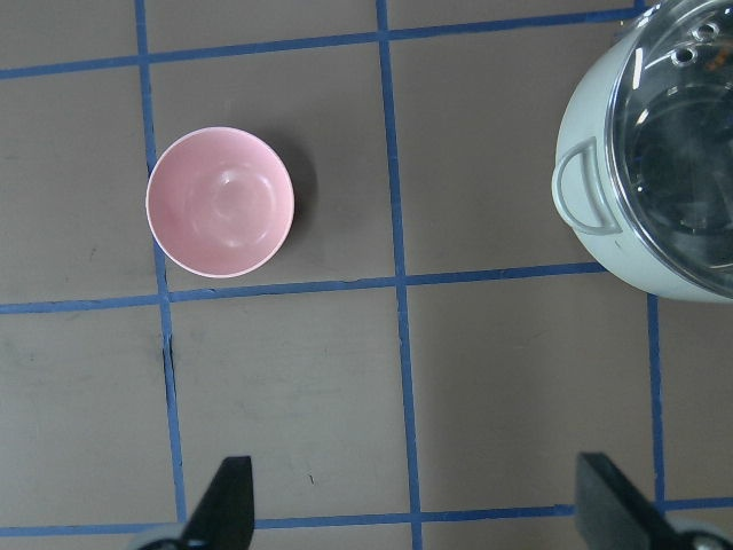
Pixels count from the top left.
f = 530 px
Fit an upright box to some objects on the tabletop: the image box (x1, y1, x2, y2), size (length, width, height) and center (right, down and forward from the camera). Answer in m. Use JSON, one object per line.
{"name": "pink bowl", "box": [145, 127, 294, 277], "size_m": [0.134, 0.128, 0.051], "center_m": [-0.133, -0.067, 0.508]}

